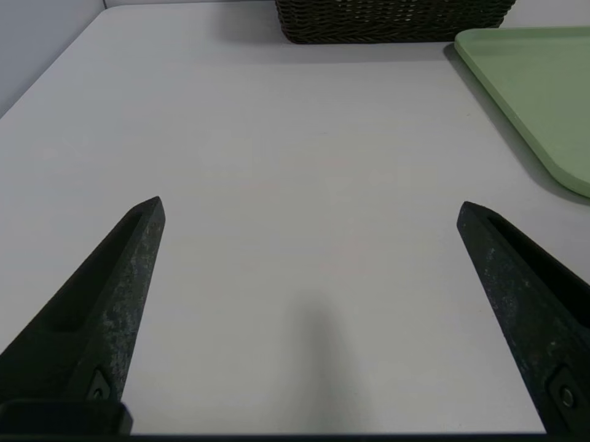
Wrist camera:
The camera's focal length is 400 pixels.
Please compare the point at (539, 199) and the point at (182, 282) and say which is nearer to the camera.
The point at (182, 282).
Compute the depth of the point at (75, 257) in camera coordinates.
Roughly 22.4 centimetres.
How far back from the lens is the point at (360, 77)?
About 38.0 centimetres.
